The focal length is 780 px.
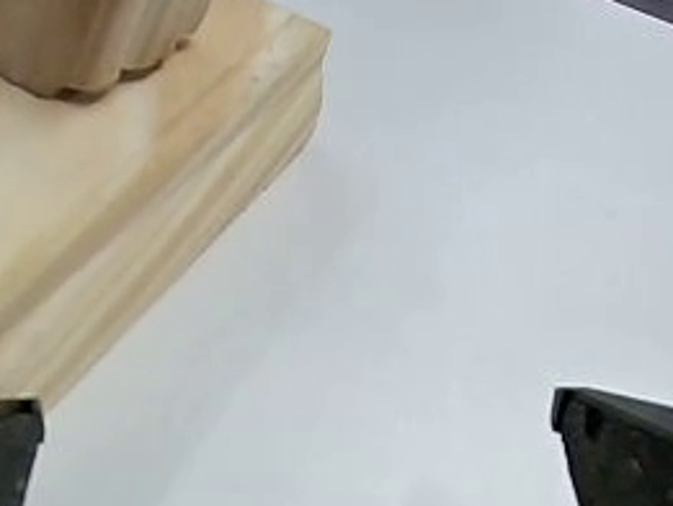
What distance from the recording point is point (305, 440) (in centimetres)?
14.3

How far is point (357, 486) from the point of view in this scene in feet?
0.451

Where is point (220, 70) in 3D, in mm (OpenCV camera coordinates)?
(-24, -37, 164)

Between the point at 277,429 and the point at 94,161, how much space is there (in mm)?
58

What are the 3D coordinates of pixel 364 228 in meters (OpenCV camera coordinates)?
(0.007, -0.006, 0.206)

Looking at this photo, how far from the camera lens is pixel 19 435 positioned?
0.288ft

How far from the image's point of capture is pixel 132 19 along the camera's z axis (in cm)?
13.4

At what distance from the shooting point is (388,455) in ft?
0.476

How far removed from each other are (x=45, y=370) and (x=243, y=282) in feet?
0.200

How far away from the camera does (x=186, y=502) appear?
125mm

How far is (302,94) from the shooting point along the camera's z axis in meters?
0.199

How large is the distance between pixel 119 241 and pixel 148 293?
3.0 cm

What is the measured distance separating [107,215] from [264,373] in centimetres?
5.0

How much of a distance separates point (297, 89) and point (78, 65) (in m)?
0.068

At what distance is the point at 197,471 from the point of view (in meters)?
0.131

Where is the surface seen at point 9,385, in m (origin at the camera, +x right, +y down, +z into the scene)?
(-0.047, 0.019, 0.109)

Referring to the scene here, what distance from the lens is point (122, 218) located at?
12.4cm

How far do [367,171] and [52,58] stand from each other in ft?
0.366
